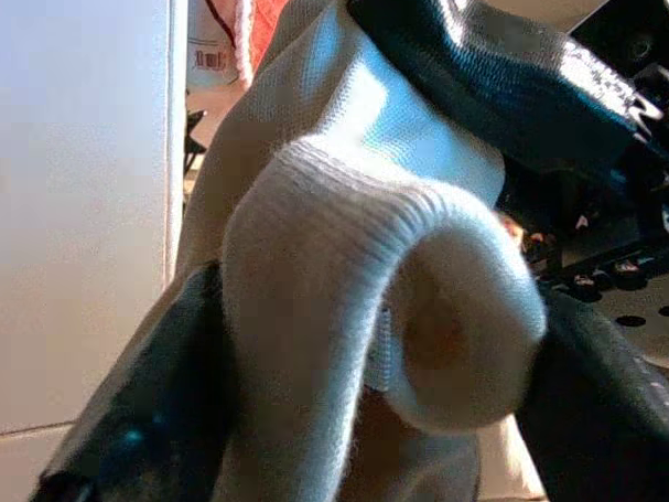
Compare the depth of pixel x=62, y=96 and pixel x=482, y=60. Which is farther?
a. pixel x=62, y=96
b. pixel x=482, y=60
a. pixel x=62, y=96
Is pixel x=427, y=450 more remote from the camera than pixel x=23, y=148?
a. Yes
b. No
b. No
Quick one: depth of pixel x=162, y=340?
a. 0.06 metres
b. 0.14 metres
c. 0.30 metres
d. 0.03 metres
a. 0.06 metres
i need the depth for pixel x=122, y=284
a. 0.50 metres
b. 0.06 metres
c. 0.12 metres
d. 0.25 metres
d. 0.25 metres
